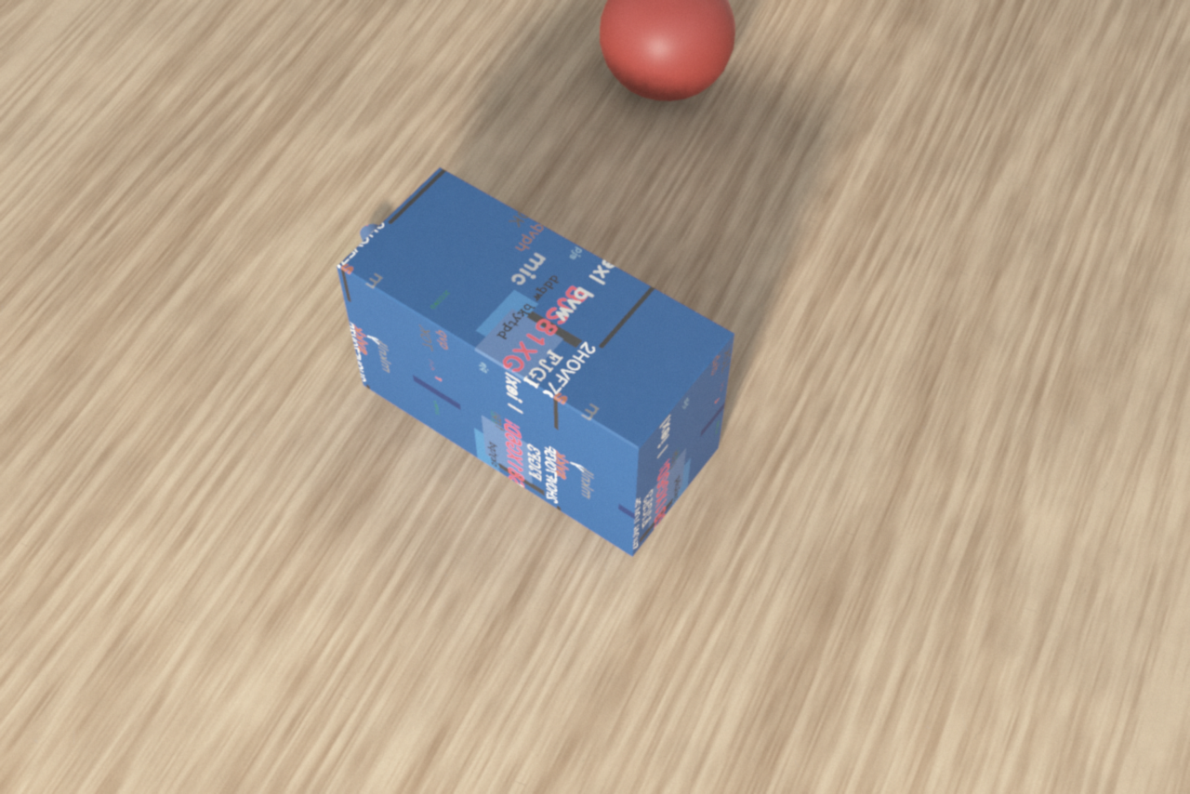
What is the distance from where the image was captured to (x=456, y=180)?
0.635 metres

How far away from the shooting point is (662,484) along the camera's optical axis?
61.6cm

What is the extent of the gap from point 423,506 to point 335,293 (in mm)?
126

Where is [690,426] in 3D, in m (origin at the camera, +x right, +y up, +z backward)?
(0.039, -0.012, -0.607)

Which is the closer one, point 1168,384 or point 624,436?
point 624,436

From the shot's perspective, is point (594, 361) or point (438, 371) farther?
point (438, 371)

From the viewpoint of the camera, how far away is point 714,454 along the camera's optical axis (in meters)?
0.664

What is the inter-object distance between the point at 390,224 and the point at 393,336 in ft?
0.152

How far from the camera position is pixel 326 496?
0.651 meters

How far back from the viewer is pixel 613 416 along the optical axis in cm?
57.0

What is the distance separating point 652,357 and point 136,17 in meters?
0.406

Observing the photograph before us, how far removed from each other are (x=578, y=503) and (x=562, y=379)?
0.073m

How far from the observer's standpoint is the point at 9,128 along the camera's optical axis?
2.527 feet

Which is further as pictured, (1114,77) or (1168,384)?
(1114,77)

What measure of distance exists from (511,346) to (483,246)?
0.170 feet

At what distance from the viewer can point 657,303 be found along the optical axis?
23.59 inches

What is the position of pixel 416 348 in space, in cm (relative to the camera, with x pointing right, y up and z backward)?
(-7.4, 2.0, -61.9)

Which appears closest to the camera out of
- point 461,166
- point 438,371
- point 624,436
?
point 624,436

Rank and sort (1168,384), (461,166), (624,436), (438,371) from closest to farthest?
1. (624,436)
2. (438,371)
3. (1168,384)
4. (461,166)

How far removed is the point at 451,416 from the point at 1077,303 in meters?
0.304

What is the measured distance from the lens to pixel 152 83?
0.789m

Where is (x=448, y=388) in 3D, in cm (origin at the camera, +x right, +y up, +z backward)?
(-6.2, 0.4, -62.7)

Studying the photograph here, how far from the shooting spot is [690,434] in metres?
0.613
